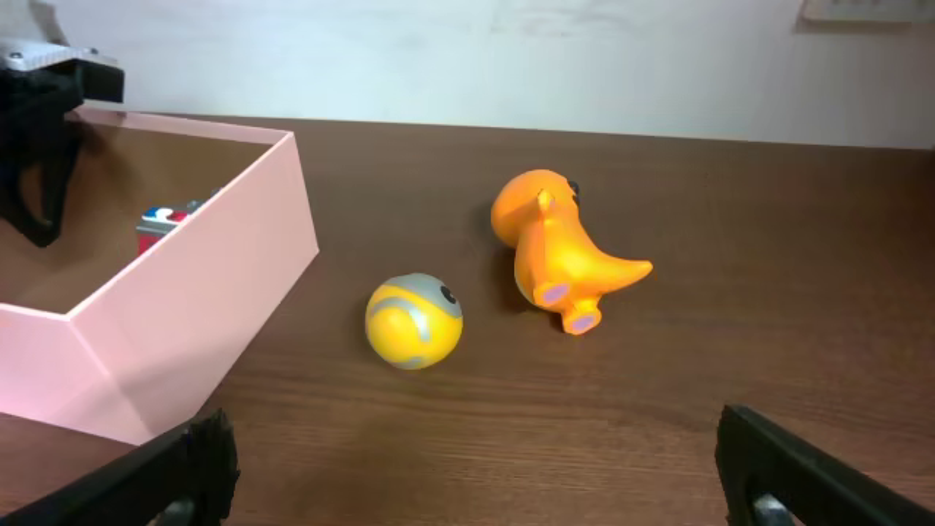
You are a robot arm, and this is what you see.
Suppose a hand passes sideways just in front of the lens, blocking the yellow ball earlier than the orange dinosaur. From which side, right or left, did it enter?
=> left
To tow the orange dinosaur farther from the yellow ball, which way should the robot drag it, right or left?
=> right
